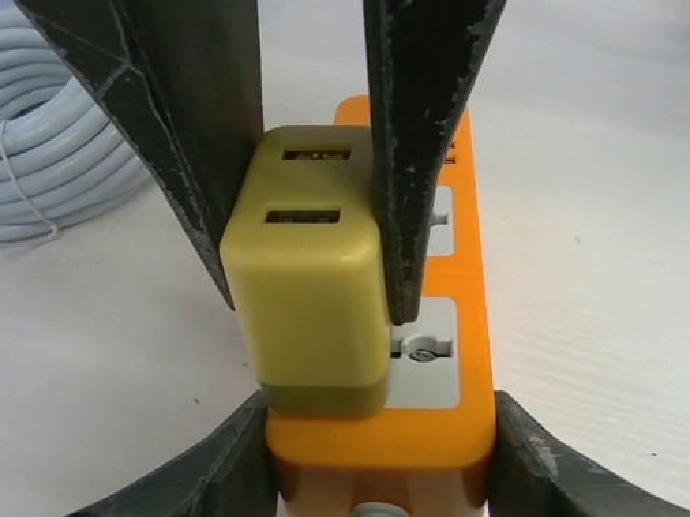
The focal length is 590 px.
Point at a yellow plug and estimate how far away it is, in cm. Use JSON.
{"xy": [302, 235], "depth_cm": 9.3}
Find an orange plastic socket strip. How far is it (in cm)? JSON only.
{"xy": [402, 457], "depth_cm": 11.5}
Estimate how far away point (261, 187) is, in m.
0.10
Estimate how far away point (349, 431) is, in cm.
11.9
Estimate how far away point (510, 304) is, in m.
0.23
